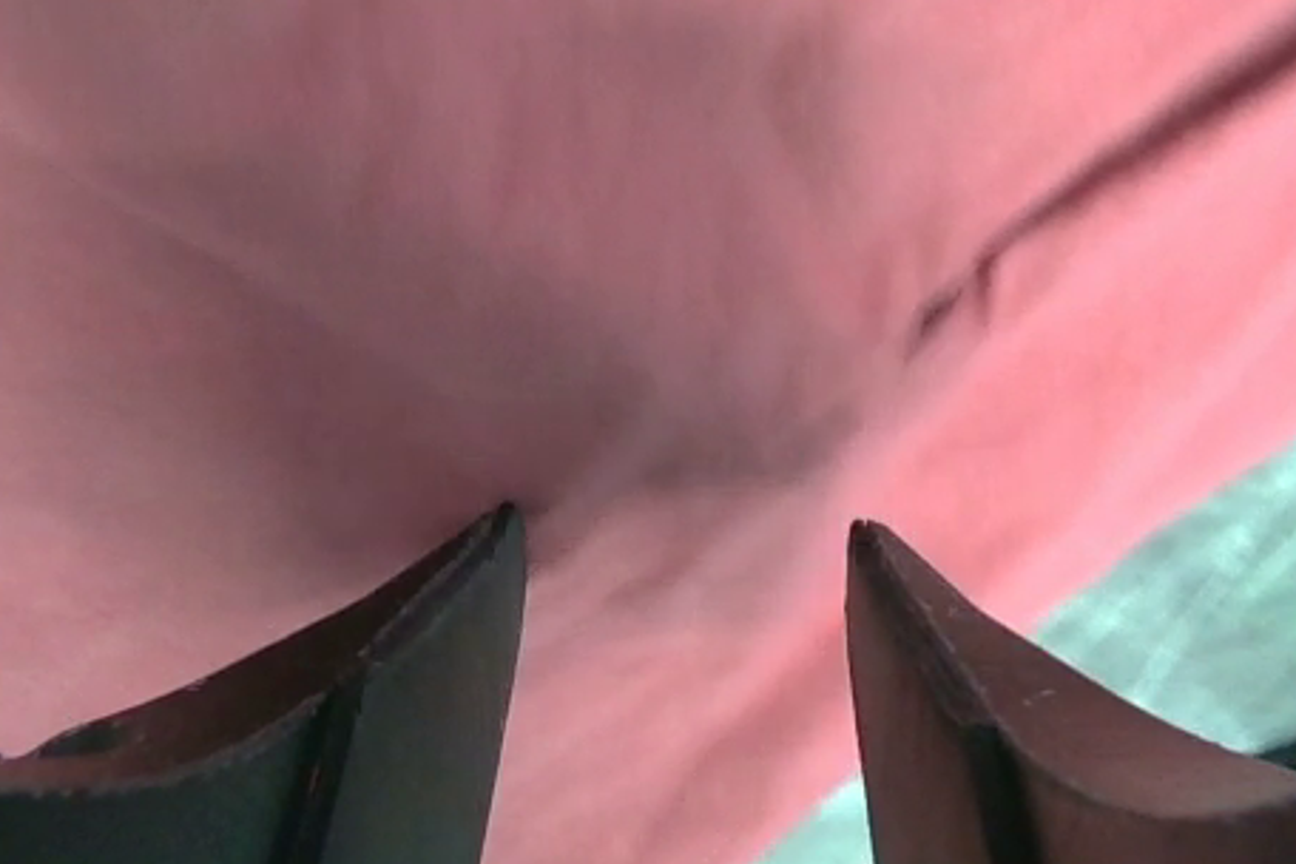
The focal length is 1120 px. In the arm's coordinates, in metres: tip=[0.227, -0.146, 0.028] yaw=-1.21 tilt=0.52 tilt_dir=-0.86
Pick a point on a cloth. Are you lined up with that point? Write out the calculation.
Cloth: pixel (709, 143)
Spot straight below the gripper: (638, 474)
Offset right in the picture ≈ 0.013 m
Offset up in the picture ≈ 0.048 m
Picture right, in the arm's axes = (cos(yaw), sin(yaw)) = (cos(-1.21), sin(-1.21)) = (0.353, -0.936)
Picture up, in the arm's axes = (-sin(yaw), cos(yaw)) = (0.936, 0.353)
Move = offset right * picture right + offset up * picture up = 0.013 * (0.353, -0.936) + 0.048 * (0.936, 0.353) = (0.050, 0.005) m
New position = tip + move = (0.227, -0.146) + (0.050, 0.005) = (0.277, -0.141) m
Distance to move = sqrt(0.050^2 + 0.005^2) = 0.050 m
Lined up (within 0.02 m)? 0.050 >= 0.02, so no
